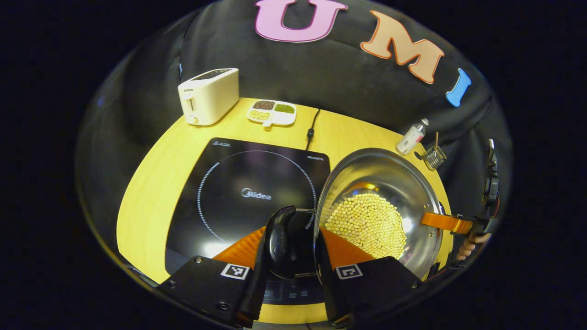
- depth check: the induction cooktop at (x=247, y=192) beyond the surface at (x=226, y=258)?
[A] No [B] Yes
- B
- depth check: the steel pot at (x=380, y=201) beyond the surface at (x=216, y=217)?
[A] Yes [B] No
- A
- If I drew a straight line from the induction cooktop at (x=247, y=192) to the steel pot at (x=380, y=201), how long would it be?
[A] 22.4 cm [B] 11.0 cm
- A
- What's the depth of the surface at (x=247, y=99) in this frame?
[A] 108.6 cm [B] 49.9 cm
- B
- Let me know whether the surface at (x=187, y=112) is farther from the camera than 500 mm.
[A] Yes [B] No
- B
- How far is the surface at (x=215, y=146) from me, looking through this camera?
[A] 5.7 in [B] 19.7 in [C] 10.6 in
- C
